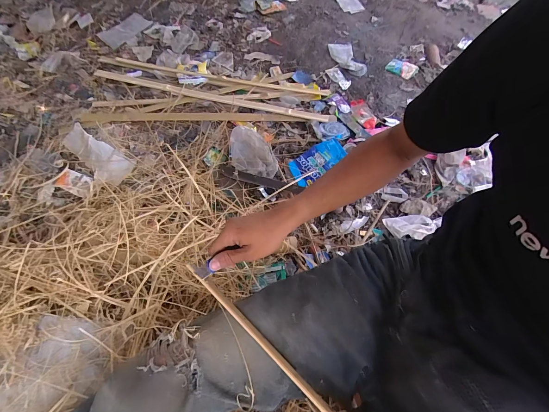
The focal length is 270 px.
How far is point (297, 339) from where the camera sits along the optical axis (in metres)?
0.367

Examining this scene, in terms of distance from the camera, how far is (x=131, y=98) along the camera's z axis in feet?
3.302

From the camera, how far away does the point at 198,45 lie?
119.0 centimetres

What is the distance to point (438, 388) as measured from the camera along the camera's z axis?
0.950 feet

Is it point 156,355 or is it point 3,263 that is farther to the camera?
point 3,263

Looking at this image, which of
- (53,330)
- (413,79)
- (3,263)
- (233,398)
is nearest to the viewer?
(233,398)

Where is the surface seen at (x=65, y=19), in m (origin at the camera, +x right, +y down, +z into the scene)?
(-0.956, -0.854, 1.226)

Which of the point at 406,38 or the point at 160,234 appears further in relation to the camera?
the point at 406,38

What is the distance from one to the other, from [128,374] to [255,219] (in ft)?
0.883

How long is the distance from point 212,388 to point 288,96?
3.171ft

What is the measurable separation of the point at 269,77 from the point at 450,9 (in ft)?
3.727

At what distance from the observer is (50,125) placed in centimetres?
91.5

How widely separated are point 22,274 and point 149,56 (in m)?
0.976

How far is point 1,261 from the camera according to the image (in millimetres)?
555

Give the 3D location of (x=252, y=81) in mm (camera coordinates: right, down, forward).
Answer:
(-91, -505, 1086)

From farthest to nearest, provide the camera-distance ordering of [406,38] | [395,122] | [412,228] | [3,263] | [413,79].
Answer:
[406,38]
[413,79]
[395,122]
[412,228]
[3,263]

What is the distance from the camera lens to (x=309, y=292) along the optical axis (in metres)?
0.406

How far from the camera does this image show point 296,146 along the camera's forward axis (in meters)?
0.922

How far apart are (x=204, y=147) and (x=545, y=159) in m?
0.813

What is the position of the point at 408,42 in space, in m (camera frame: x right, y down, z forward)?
(0.619, -0.751, 1.234)

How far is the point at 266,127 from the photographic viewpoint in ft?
3.172

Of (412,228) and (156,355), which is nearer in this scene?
(156,355)

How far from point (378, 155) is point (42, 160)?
0.967 m
